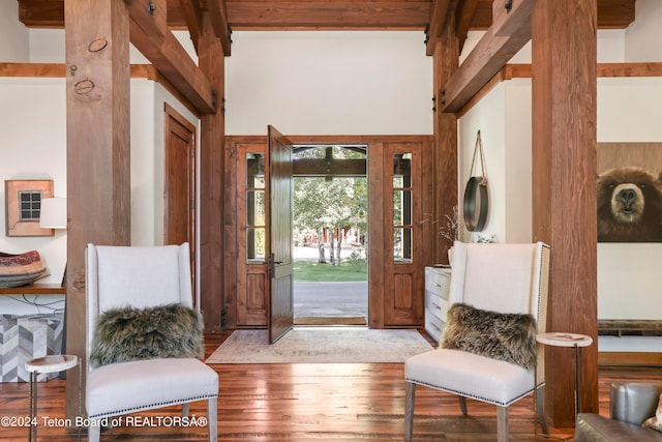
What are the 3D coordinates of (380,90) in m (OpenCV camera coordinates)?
(0.60, -1.59, 5.82)

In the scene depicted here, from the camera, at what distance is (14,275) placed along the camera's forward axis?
3.80 metres

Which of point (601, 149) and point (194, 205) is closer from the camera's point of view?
point (601, 149)

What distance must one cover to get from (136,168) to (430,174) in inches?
131

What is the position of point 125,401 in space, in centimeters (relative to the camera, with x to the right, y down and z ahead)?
(-93, 82, 217)

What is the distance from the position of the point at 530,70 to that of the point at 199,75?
10.3 feet

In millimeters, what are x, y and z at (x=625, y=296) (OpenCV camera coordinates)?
(2524, 648, 4094)

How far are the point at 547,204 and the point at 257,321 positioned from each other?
387cm

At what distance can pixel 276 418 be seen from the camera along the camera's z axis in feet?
9.57

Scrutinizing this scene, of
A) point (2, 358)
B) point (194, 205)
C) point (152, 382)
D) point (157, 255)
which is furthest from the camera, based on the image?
point (194, 205)

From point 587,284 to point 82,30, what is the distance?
3265mm

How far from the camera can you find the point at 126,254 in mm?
2605

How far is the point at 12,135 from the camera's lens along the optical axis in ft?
13.8

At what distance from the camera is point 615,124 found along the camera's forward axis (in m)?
4.11

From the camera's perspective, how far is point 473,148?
16.7 ft

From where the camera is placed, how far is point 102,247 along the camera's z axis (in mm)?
2549

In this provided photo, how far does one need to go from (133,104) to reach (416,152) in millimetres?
3225

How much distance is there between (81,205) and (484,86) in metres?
3.65

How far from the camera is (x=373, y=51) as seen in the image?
230 inches

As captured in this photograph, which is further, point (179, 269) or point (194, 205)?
point (194, 205)

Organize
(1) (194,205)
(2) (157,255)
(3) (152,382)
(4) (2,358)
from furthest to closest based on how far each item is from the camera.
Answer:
(1) (194,205)
(4) (2,358)
(2) (157,255)
(3) (152,382)

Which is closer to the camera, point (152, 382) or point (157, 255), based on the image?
point (152, 382)

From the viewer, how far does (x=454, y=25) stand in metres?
5.47
